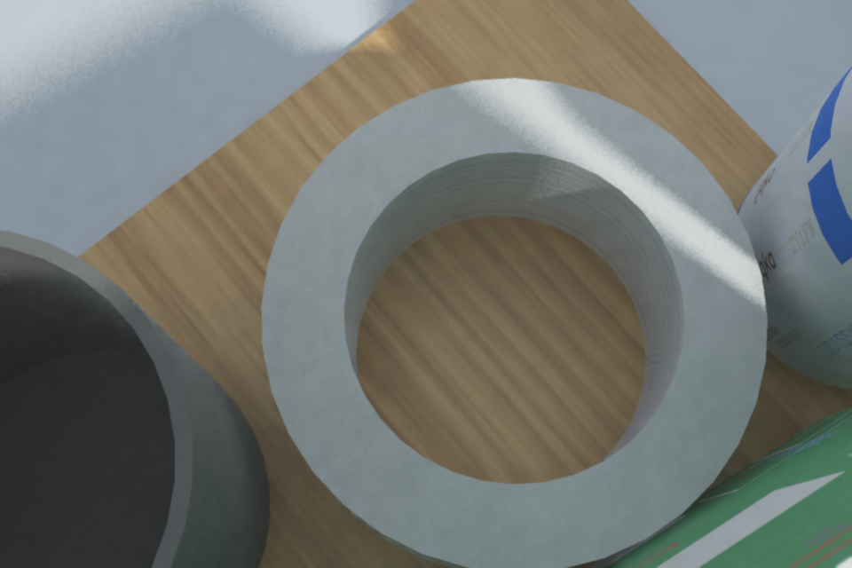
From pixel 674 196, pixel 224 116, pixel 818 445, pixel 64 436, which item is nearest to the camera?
pixel 818 445

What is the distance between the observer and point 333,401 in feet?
0.845

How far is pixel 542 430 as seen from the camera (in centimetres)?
30.4

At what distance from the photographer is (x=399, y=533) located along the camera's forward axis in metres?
0.250

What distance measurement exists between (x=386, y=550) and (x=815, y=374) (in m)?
0.117

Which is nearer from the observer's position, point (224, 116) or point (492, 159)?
point (492, 159)

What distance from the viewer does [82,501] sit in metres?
0.295

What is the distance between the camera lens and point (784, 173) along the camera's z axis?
265 mm

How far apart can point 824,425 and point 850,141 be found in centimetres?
7.9

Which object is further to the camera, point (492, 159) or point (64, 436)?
point (64, 436)

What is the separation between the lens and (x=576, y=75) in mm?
329

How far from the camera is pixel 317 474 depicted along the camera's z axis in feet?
0.832

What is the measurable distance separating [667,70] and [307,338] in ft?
0.447

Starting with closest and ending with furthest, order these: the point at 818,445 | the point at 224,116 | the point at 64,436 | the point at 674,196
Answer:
the point at 818,445 → the point at 674,196 → the point at 64,436 → the point at 224,116

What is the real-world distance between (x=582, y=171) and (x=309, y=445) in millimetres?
89

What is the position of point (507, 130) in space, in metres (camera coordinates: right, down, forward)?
(0.019, -0.036, 0.273)

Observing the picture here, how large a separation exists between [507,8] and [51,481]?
0.178 meters

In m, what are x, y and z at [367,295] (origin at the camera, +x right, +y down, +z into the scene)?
(-0.015, 0.003, 0.309)

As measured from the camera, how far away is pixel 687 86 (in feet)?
1.076

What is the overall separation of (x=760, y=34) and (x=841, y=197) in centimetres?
12.0

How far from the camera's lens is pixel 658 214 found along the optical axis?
0.880 feet

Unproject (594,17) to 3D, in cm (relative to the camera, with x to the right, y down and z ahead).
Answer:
(4.8, -7.5, 33.3)
